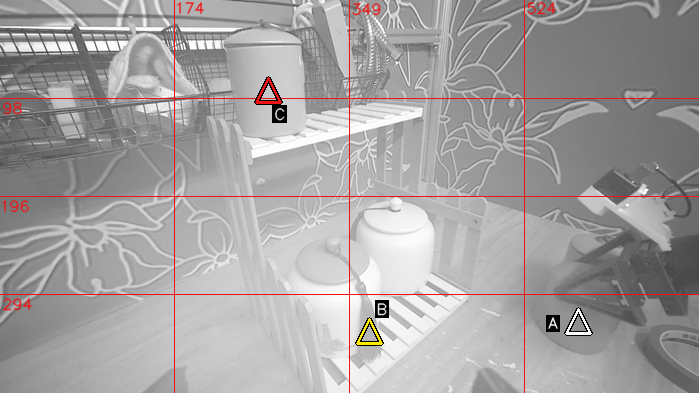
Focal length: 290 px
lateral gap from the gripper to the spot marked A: Right by 32.4 cm
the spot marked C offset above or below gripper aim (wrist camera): Up by 6.5 cm
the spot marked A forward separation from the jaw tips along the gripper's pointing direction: 21.1 cm
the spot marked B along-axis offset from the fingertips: 18.8 cm
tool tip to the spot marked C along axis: 24.1 cm
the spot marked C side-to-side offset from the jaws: Left by 5.6 cm
